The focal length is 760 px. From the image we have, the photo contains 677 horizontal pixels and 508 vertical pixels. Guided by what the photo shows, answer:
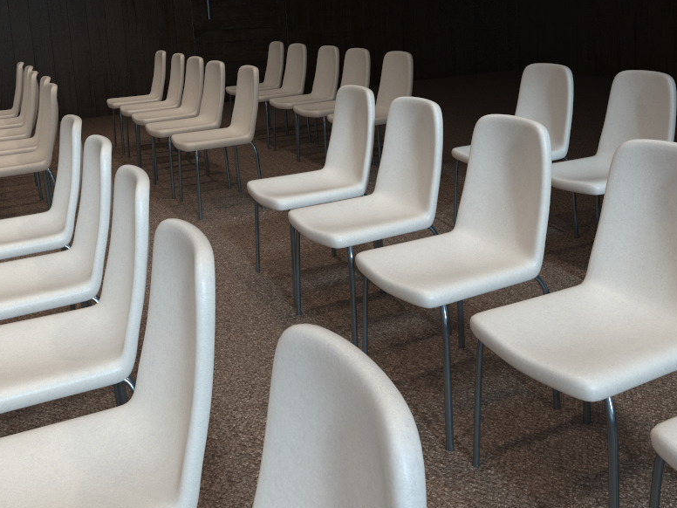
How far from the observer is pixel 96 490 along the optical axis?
1505mm

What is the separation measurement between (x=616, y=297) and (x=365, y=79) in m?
3.94

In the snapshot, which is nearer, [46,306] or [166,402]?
[166,402]

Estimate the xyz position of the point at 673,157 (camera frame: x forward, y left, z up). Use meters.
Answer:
(1.97, -0.87, 0.25)

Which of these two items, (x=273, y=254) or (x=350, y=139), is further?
(x=273, y=254)

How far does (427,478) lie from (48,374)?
1048 mm

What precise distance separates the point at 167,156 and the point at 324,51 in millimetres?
1667

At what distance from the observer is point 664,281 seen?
2.05 meters

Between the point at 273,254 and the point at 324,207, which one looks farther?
the point at 273,254

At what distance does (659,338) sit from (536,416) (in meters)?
0.68

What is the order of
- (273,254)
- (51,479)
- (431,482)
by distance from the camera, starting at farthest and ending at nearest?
(273,254)
(431,482)
(51,479)

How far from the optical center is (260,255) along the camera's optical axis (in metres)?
4.08

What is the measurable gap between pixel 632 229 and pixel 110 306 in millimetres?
1473

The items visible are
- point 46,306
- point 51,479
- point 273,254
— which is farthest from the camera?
point 273,254

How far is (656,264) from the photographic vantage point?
2077 mm

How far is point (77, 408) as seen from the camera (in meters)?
2.71

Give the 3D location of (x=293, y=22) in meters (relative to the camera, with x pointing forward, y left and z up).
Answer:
(10.02, 0.61, 3.12)

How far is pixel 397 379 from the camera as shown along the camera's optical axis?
2772mm

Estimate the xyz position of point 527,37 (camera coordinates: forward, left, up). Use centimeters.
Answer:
(1154, -295, 335)

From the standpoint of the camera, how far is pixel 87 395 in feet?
9.15

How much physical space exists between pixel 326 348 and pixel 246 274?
2858 millimetres

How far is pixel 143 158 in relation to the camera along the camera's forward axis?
6.68 m

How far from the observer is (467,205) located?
2.71 metres
